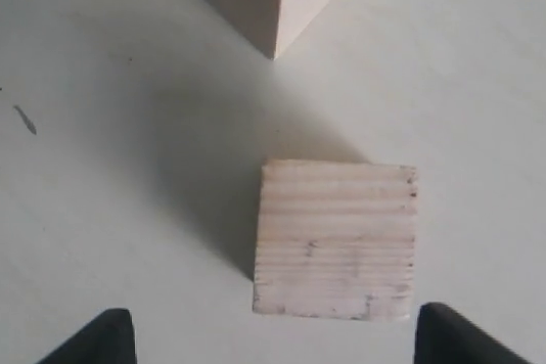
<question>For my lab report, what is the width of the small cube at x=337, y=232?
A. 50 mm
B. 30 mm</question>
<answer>A</answer>
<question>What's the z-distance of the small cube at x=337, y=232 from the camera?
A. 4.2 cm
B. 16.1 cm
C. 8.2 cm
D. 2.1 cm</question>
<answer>B</answer>
